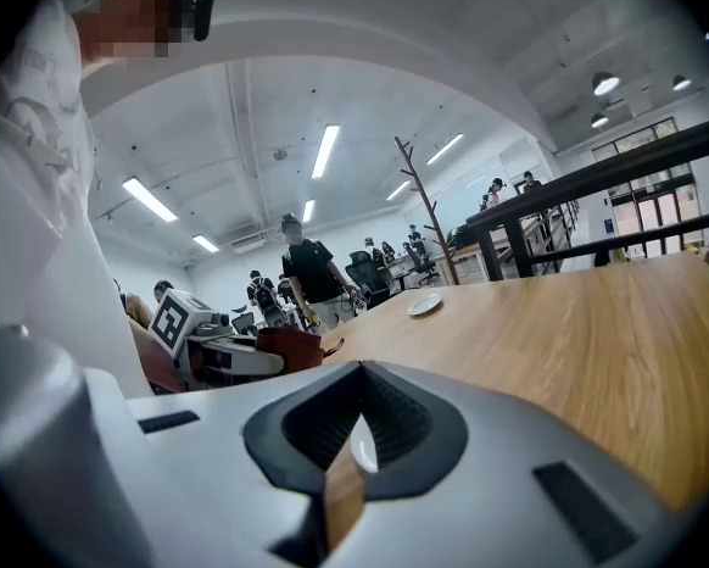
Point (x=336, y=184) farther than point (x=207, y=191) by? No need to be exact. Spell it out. one hundred eighty-one centimetres
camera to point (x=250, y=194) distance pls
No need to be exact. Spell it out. three hundred forty-four centimetres
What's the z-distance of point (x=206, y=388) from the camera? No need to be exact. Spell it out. eighteen centimetres
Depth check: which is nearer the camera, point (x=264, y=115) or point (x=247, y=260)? point (x=264, y=115)
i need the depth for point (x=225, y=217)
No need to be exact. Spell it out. three hundred ninety-nine centimetres
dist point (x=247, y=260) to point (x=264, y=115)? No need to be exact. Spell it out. four hundred one centimetres
